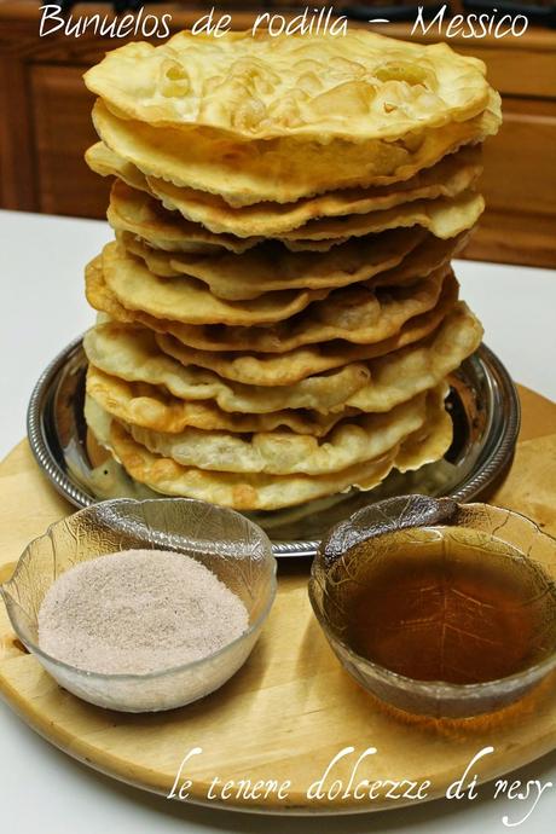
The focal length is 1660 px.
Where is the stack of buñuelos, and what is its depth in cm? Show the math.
Location: (281, 261)
Opposite edges: (237, 508), (324, 36)
Apparent span = sqrt((324 - 237)^2 + (508 - 36)^2) = 480 px
True span ≈ 26.9 cm
Distance = focal length * true span / apparent span = 1660 * 26.9 / 480 = 93.0 cm
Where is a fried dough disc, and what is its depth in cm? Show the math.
Location: (282, 156)
Opposite edges: (119, 156), (496, 131)
Apparent span = sqrt((496 - 119)^2 + (156 - 131)^2) = 378 px
True span ≈ 19.9 cm
Distance = focal length * true span / apparent span = 1660 * 19.9 / 378 = 87.4 cm
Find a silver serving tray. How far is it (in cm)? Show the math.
Location: (311, 519)
Opposite edges: (32, 446), (510, 450)
Apparent span = sqrt((510 - 32)^2 + (450 - 446)^2) = 478 px
True span ≈ 29.7 cm
Distance = focal length * true span / apparent span = 1660 * 29.7 / 478 = 103.1 cm
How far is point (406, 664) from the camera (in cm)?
84.2
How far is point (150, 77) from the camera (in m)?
0.934
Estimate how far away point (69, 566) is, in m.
0.912
